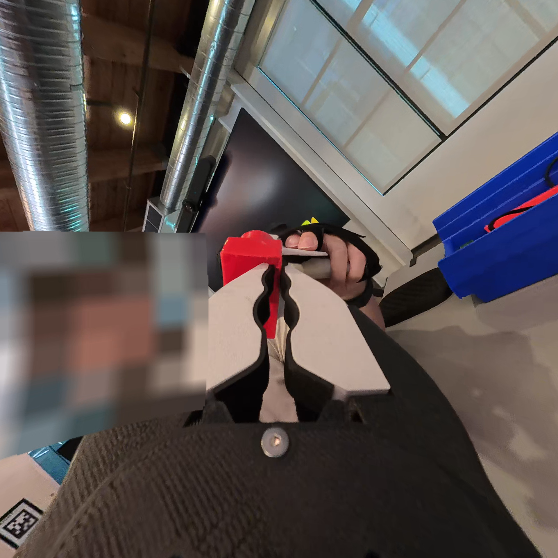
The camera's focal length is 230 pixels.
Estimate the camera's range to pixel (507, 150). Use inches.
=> The camera is separated from pixel (507, 150) by 78.9 inches.
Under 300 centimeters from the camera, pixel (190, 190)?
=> Yes.
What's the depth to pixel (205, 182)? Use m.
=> From where the picture was taken, pixel (205, 182) is about 1.779 meters away.
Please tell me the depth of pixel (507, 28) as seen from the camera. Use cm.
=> In this image, the depth of pixel (507, 28) is roughly 176.4 centimeters.
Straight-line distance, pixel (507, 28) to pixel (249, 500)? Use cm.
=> Going straight from pixel (507, 28) to pixel (249, 500) covers 310.8 centimeters.
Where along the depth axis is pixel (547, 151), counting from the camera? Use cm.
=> Pixel (547, 151) appears at a camera distance of 38.6 centimeters.
